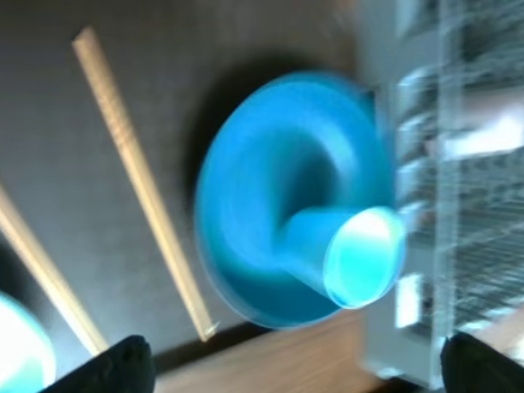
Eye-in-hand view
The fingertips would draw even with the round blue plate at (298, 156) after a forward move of 0.273 meters.
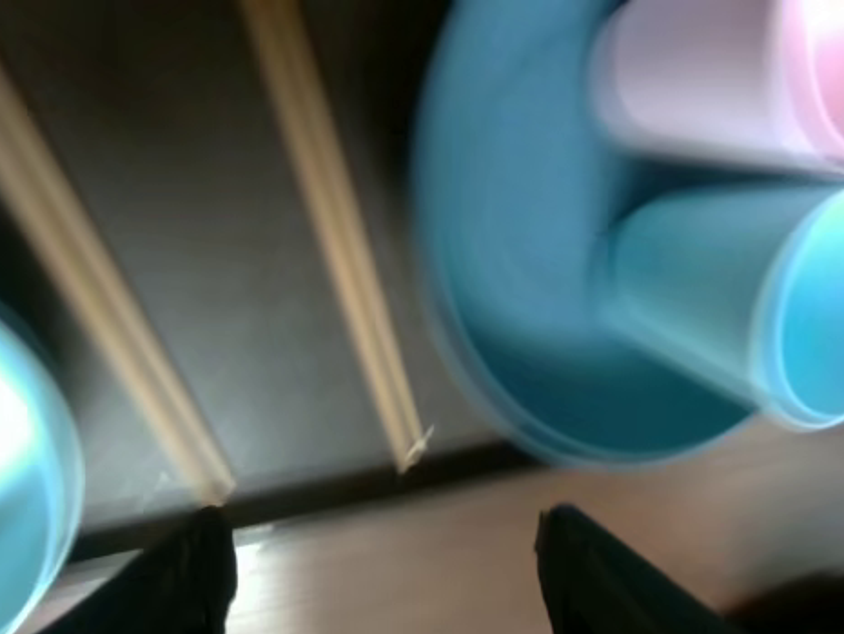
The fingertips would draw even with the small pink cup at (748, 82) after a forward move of 0.099 meters.
